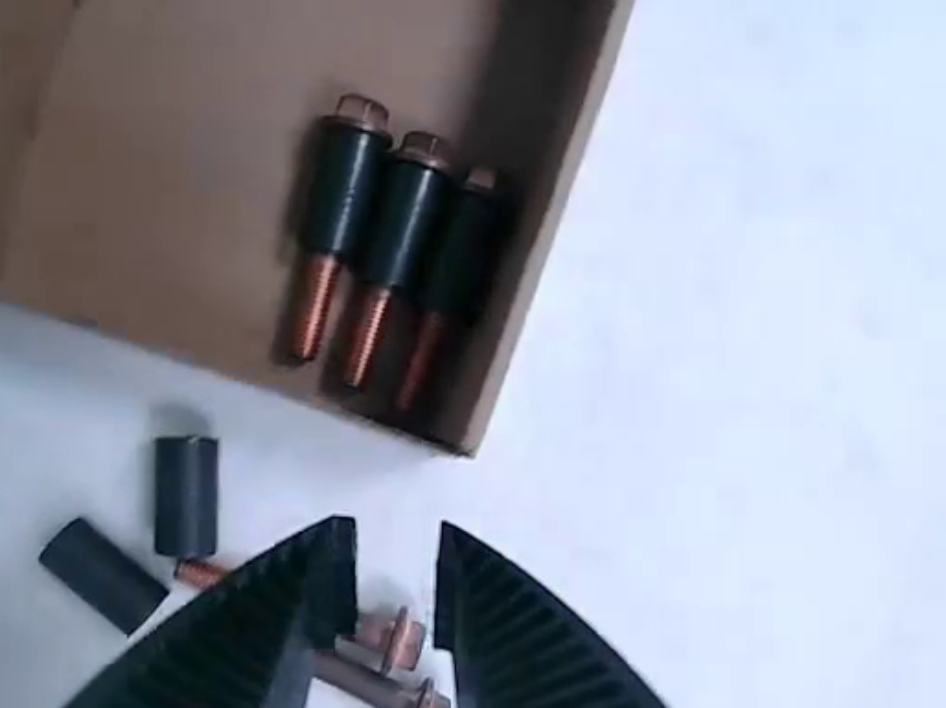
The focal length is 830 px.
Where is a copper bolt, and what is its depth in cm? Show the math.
Pixel: (378, 298)
Edge pixels: (352, 387), (380, 288)
Span in the image = √((380 − 352)² + (387 − 288)²) = 103 px
Actual span ≈ 2.9 cm
Distance = focal length × actual span ÷ span in the image = 830 × 2.9 ÷ 103 = 23.4 cm
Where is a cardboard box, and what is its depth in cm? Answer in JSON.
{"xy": [100, 162], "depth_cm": 24.0}
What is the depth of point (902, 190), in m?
0.249
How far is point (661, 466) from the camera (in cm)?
24.9
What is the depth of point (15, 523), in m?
0.242
